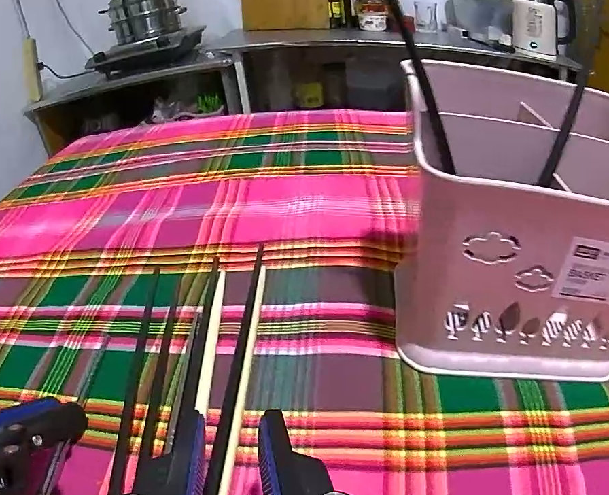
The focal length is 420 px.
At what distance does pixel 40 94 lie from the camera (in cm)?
118.8

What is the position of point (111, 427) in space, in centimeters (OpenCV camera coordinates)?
(-10.0, 9.4, 18.9)

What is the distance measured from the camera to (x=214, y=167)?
0.431m

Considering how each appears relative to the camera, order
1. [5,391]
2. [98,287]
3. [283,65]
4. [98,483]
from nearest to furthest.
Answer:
[98,483] < [5,391] < [98,287] < [283,65]

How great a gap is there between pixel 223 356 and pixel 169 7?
1359 millimetres

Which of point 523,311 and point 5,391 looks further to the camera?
point 5,391

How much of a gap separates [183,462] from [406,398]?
14.2 centimetres

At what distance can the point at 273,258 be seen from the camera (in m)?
0.298

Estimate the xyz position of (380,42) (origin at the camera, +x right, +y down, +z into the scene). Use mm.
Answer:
(233, -583, 1075)

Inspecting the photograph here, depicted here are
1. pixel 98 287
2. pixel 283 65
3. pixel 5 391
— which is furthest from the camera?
pixel 283 65

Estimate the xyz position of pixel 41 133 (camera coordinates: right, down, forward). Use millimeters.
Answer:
(-900, -448, 1238)

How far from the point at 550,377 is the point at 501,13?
1.395 m

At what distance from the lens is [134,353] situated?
0.755 feet

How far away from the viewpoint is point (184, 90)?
1234 mm

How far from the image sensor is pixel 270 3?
1367 mm

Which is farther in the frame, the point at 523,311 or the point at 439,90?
the point at 439,90

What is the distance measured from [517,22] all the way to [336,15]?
2.129 feet

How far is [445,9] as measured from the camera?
1348 mm

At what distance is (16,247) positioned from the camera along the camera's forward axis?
343 millimetres

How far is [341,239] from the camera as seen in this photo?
1.012ft

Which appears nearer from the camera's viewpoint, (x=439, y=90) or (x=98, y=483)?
(x=98, y=483)

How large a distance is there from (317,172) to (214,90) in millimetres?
963

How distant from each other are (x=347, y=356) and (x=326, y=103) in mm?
1427
